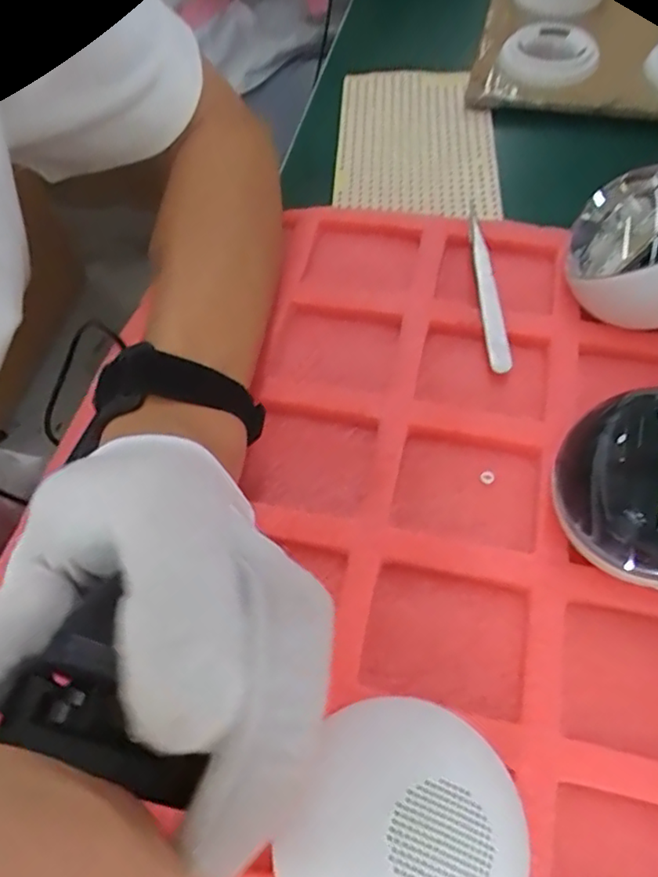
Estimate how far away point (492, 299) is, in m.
0.345
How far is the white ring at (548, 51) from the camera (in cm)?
48.9
